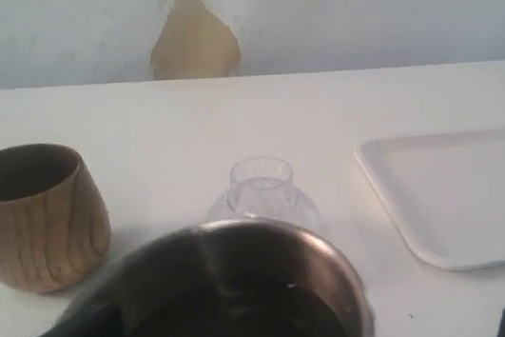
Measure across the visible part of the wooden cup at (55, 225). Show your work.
True size ≈ 9.1 cm
Endpoints: (55, 145), (55, 289)
Size in pixels = 289 - 145 = 144 px
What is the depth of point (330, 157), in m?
0.439
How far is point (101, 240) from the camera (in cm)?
29.7
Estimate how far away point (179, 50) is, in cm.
60.2
